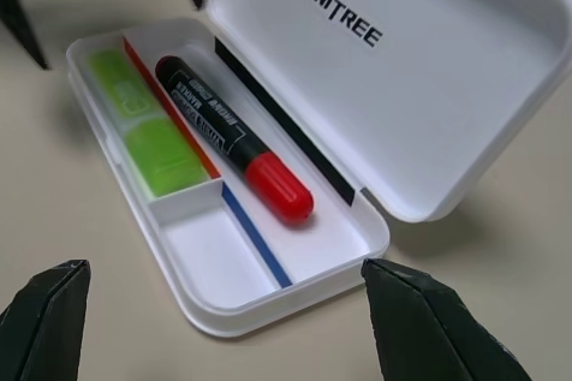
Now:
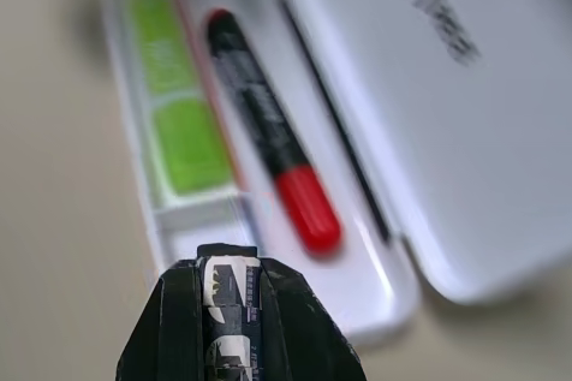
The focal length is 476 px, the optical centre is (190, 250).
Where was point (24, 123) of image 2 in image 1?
[9, 159]
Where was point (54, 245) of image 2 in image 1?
[53, 250]
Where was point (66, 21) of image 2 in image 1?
[35, 82]
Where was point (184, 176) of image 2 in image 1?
[164, 175]
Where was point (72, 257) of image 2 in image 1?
[72, 257]
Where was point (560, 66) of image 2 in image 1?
[442, 19]
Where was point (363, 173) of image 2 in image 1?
[315, 154]
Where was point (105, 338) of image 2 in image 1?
[115, 318]
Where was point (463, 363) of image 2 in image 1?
hidden
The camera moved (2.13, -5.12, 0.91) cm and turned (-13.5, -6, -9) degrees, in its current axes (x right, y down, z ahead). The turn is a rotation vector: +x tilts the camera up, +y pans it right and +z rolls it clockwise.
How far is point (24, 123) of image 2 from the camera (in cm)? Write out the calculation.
Match in image 1: (9, 159)
Lens distortion: small
Without the rotation = (9, 159) rotated by (13.5, 6, 9) degrees = (78, 15)
Disparity in y = 15 - 123 = -108 px
Pixels from centre = 15 - 250 = -235 px
Depth = (focal length * move down - pixels from centre * move ahead) / disparity = (476 * (-5.12) - (-235) * 0.91) / (-108) = (-2437.12 - (-213.85)) / (-108) = -2223.27 / (-108) = 20.6 cm
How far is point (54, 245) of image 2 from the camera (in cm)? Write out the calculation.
Match in image 1: (53, 250)
Lens distortion: small
Without the rotation = (53, 250) rotated by (13.5, 6, 9) degrees = (113, 119)
Disparity in y = 119 - 245 = -126 px
Pixels from centre = 119 - 250 = -131 px
Depth = (focal length * move down - pixels from centre * move ahead) / disparity = (476 * (-5.12) - (-131) * 0.91) / (-126) = (-2437.12 - (-119.21)) / (-126) = -2317.91 / (-126) = 18.4 cm
